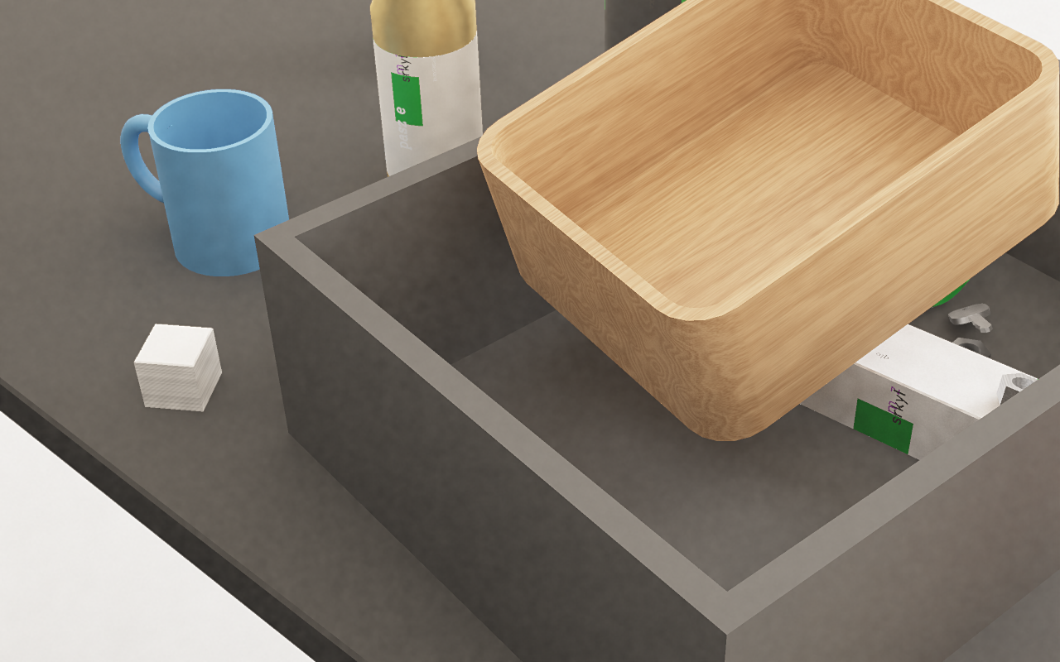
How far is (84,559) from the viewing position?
1886 mm

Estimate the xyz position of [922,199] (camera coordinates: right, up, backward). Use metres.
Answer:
(0.159, 0.053, -0.607)

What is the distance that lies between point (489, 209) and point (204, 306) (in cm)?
18.9

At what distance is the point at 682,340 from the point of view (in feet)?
1.935

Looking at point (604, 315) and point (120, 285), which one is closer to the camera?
point (604, 315)

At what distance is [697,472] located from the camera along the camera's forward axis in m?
0.711

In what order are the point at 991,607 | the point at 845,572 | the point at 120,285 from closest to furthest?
1. the point at 845,572
2. the point at 991,607
3. the point at 120,285

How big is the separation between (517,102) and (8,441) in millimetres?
1319

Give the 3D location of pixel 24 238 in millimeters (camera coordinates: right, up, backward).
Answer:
(-300, 55, -887)

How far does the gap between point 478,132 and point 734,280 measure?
25.0 cm

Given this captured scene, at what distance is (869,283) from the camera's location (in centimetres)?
61.7

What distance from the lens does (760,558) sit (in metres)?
0.667

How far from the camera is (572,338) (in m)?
0.794

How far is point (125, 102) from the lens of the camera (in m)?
1.011

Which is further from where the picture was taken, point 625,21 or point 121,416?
point 625,21

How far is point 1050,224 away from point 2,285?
22.95 inches

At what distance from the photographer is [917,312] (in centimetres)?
64.9
